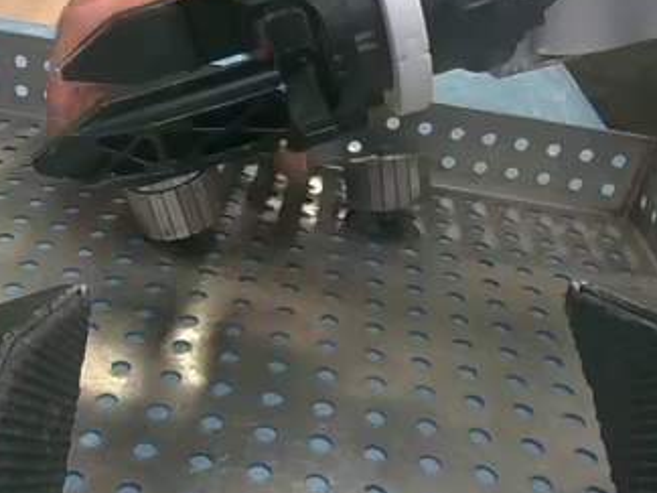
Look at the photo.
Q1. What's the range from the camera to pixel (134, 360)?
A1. ~22.9cm.

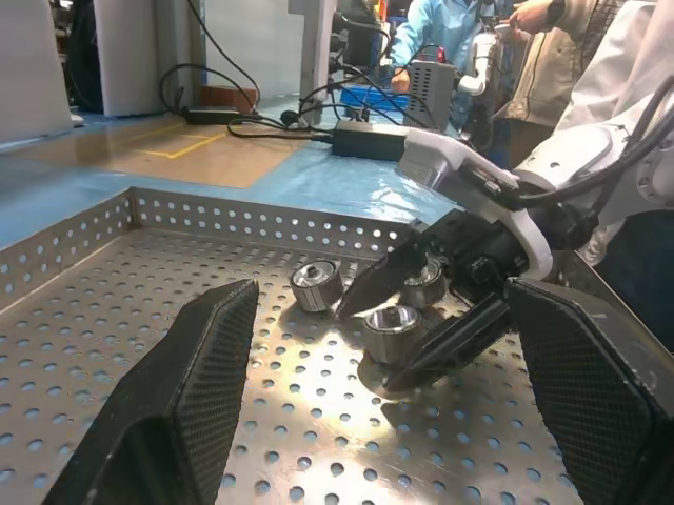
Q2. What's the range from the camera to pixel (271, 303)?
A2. ~29.3cm.

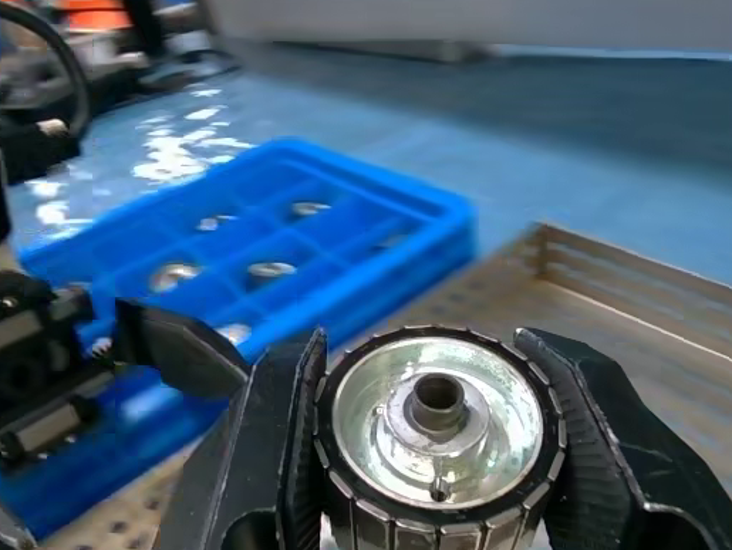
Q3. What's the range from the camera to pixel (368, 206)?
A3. ~36.2cm.

